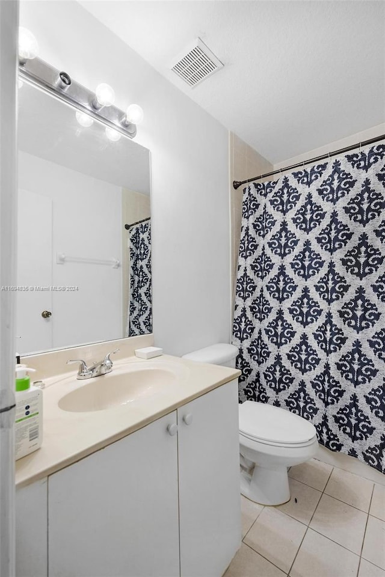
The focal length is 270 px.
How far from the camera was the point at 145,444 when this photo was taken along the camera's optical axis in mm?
705

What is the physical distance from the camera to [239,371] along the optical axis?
3.51 ft

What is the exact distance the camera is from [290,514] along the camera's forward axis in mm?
1354

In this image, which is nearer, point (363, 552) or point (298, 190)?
point (363, 552)

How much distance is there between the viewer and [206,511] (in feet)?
3.01

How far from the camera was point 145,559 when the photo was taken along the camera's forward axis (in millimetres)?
710

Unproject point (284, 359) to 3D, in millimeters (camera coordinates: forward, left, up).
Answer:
(1813, -626, -483)

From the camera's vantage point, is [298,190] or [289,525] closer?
[289,525]

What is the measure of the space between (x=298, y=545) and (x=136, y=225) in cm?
164

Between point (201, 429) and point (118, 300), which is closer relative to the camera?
point (201, 429)

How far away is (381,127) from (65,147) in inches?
82.3

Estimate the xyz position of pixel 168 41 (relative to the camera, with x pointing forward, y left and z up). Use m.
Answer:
(1.27, 0.12, 1.17)

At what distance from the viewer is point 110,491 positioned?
0.62 m

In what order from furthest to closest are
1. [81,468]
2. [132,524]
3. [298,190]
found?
[298,190]
[132,524]
[81,468]

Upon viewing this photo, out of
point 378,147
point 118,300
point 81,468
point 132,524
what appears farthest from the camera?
point 378,147

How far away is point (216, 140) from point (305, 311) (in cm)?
131

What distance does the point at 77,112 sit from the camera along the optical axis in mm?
1106

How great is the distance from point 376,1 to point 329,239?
1.05 m

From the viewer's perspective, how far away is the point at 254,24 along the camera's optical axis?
122cm

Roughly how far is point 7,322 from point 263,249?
1.79 m

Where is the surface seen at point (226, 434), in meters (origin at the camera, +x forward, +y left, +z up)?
(1.01, -0.13, -0.55)

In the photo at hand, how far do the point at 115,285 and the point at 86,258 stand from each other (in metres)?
0.18

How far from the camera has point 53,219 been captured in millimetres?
1030
